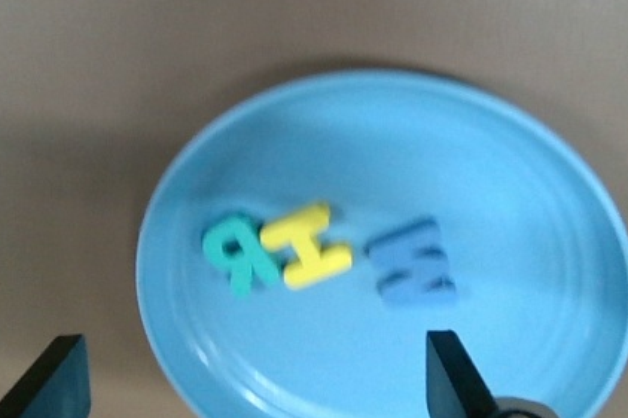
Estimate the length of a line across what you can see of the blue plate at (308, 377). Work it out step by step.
True span: about 19.3 cm
Edge pixels: (151, 344), (612, 201)
Apparent span = sqrt((612 - 151)^2 + (344 - 201)^2) = 483 px
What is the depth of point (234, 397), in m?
0.267
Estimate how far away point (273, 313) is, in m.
0.259
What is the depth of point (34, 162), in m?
0.257
